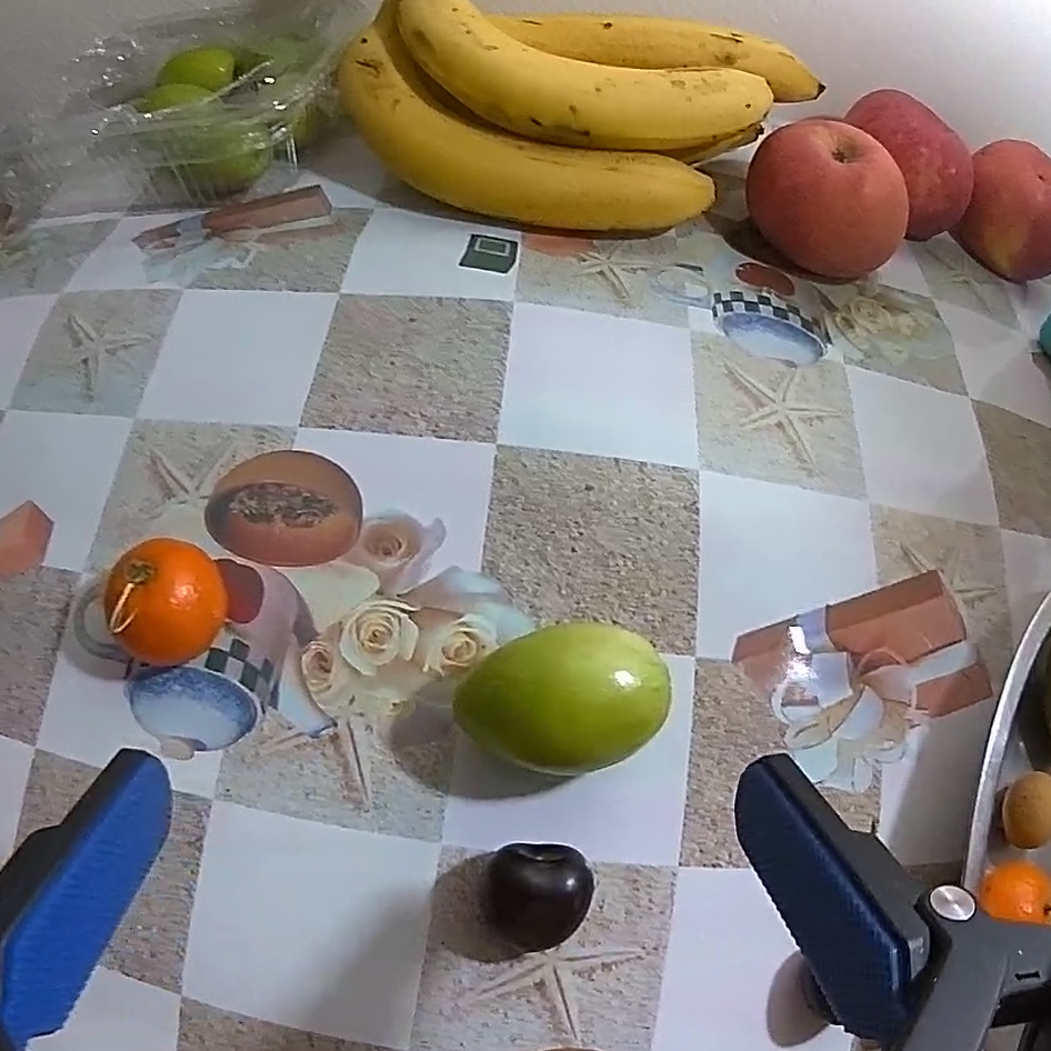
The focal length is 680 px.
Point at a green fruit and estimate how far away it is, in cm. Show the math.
Pixel: (574, 697)
Edge pixels: (458, 723), (669, 676)
Size in pixels = sqrt((669 - 458)^2 + (723 - 676)^2) = 216 px
True size ≈ 5.4 cm
Depth = focal length * true size / size in pixels = 680 * 5.4 / 216 = 17.0 cm
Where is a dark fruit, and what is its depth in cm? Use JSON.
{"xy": [537, 888], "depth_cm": 15.0}
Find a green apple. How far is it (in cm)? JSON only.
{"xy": [210, 70], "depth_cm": 29.2}
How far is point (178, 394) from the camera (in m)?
0.235
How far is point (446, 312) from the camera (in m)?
0.242
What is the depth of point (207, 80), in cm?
29.3
